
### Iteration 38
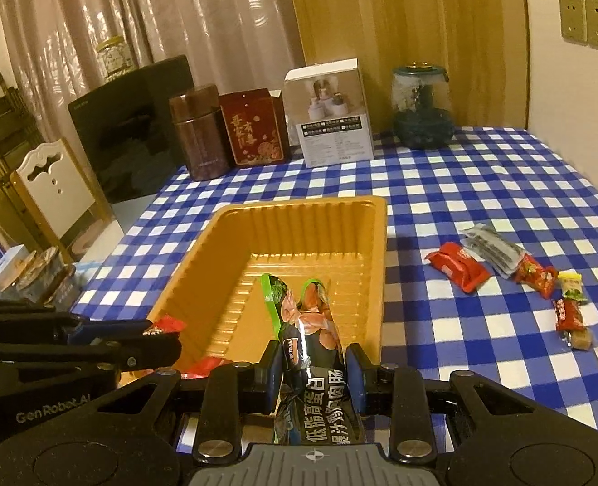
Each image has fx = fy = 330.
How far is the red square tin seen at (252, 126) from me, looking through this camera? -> 61.9 cm

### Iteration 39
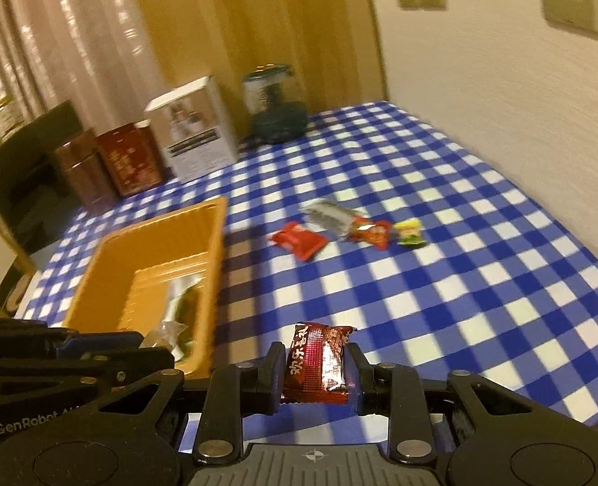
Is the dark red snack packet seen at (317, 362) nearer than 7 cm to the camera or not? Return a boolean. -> false
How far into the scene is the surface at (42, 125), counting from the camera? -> 71.8 cm

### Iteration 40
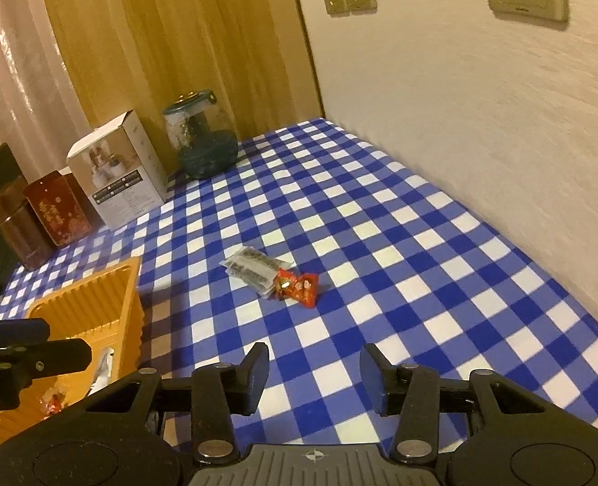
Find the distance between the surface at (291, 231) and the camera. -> 42.7 cm
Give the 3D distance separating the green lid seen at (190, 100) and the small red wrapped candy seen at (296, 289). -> 41.5 cm
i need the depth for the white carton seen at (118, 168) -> 52.6 cm
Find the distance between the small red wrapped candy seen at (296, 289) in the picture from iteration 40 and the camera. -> 32.2 cm
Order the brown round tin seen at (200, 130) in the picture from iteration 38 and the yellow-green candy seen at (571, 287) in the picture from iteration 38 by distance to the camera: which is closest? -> the yellow-green candy
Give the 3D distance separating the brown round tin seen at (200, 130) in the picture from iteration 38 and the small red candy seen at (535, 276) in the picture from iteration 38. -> 60.0 cm
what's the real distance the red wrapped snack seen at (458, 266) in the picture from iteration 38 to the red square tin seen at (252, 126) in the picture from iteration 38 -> 46.4 cm
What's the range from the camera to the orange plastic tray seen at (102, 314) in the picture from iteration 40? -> 37.2 cm
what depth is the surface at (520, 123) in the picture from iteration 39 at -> 34.3 cm
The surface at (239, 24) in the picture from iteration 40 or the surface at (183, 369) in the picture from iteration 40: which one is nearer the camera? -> the surface at (183, 369) in the picture from iteration 40
